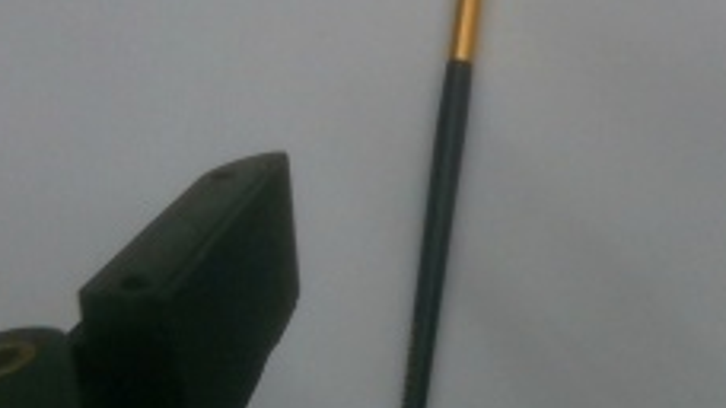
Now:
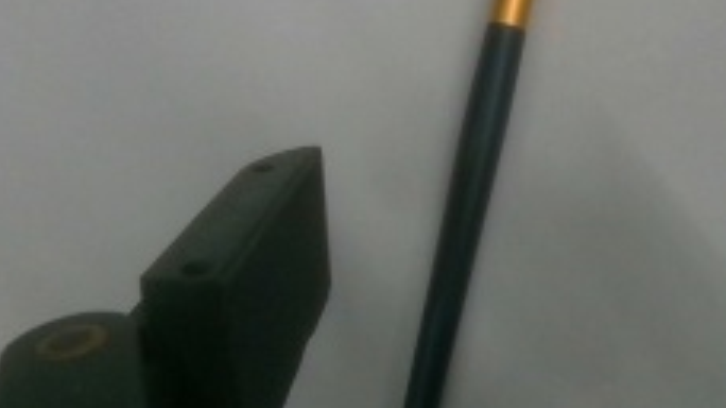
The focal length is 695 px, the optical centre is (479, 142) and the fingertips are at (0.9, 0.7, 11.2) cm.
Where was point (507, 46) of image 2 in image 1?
[460, 75]
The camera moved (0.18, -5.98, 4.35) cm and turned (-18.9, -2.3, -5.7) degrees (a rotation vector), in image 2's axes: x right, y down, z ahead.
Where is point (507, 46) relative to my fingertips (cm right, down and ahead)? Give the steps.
In image 1: (460, 75)
Lens distortion: small
With the camera's turn undone = (460, 75) rotated by (18.9, 2.3, 5.7) degrees = (507, -173)
Parallax in y = -173 - 46 = -219 px
Pixels from centre = -173 - 142 = -315 px
Depth = (focal length * move down - pixels from centre * move ahead) / parallax = (695 * (-5.98) - (-315) * 4.35) / (-219) = (-4156.1 - (-1370.25)) / (-219) = -2785.85 / (-219) = 12.7 cm
Right of the camera = (x - centre x) * depth / focal length = (507 - 479) * 12.7 / 695 = 0.5 cm
Down from the camera = (y - centre y) * depth / focal length = (46 - 142) * 12.7 / 695 = -1.8 cm
From the fingertips = (right, down, depth) - fingertips = (0.5, -1.8, 12.7) - (0.9, 0.7, 11.2) = (-0.4, -2.5, 1.5) cm
Between the fingers? no
